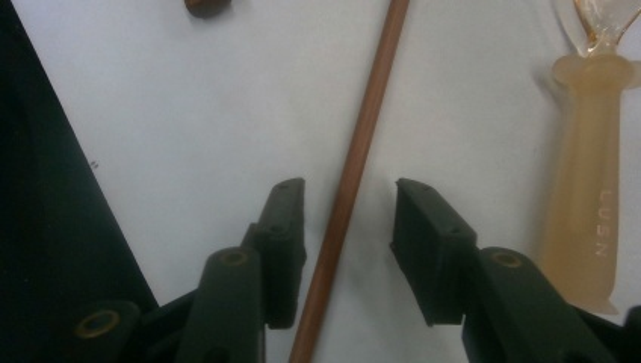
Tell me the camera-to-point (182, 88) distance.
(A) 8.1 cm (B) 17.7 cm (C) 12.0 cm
(C) 12.0 cm
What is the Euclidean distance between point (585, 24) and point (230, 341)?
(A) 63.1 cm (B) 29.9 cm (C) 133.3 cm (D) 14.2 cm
(D) 14.2 cm
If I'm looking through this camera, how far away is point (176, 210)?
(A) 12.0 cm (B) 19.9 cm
(A) 12.0 cm
